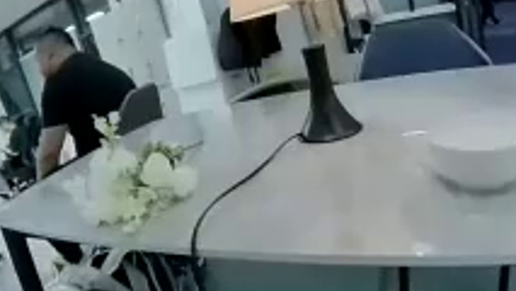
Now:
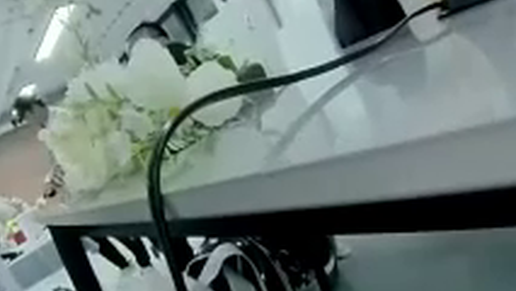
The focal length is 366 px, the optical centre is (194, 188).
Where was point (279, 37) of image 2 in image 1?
[166, 46]
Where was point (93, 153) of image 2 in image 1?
[115, 205]
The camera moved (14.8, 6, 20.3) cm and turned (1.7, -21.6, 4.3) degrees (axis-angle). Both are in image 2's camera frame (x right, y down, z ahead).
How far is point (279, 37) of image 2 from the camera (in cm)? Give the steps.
In image 1: (166, 46)
Lens distortion: too large to triangulate
Depth ~ 322.4 cm
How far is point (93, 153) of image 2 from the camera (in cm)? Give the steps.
In image 1: (115, 205)
Lens distortion: small
Corrected for the turn = (115, 205) rotated by (-1.7, 21.6, -4.3) degrees = (256, 216)
Parallax in x = 256 - 93 = 163 px
Pixels from centre = 256 - 194 = 62 px
Depth = (focal length * move right - pixels from centre * move ahead) / parallax = (366 * 14.8 - 62 * 20.3) / 163 = (5416.8 - 1258.6) / 163 = 4158.2 / 163 = 25.5 cm
